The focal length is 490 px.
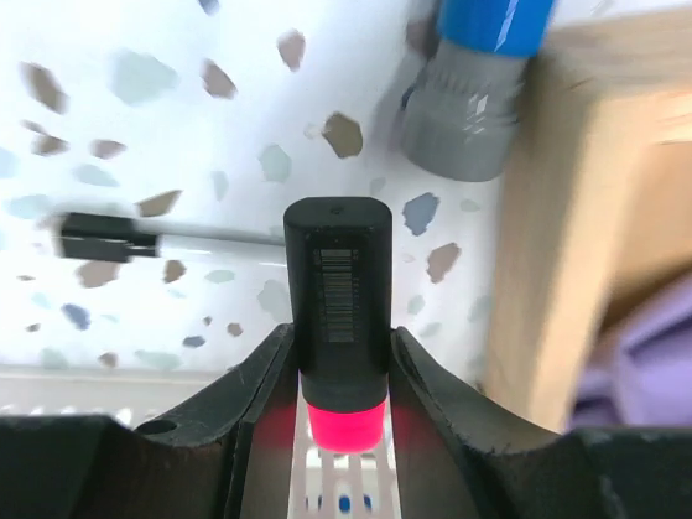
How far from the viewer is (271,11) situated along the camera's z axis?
13.7 centimetres

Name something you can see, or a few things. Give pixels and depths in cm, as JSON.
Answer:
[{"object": "black-bodied highlighter", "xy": [338, 284], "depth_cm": 11.8}, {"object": "thin pen", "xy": [154, 235], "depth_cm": 17.6}, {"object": "blue marker", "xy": [468, 110], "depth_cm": 12.9}]

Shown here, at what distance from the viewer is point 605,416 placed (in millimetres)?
202

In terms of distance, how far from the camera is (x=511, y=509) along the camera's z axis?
4.4 cm

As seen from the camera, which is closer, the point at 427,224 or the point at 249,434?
the point at 249,434

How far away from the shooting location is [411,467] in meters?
0.089

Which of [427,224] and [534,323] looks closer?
[534,323]

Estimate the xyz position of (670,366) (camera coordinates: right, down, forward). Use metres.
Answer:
(0.138, 0.045, 0.204)

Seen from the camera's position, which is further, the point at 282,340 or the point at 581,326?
the point at 581,326

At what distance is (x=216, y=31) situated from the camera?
0.139 metres

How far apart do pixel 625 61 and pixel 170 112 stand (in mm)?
127

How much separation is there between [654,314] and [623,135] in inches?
4.51

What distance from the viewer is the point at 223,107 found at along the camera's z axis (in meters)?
0.153

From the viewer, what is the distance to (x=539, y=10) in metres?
0.117

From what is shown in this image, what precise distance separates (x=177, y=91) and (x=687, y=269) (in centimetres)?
20.7

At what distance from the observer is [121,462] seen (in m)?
0.039

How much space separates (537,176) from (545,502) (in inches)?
4.63

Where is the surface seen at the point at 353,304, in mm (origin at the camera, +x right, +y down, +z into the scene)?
(2, 11, 121)
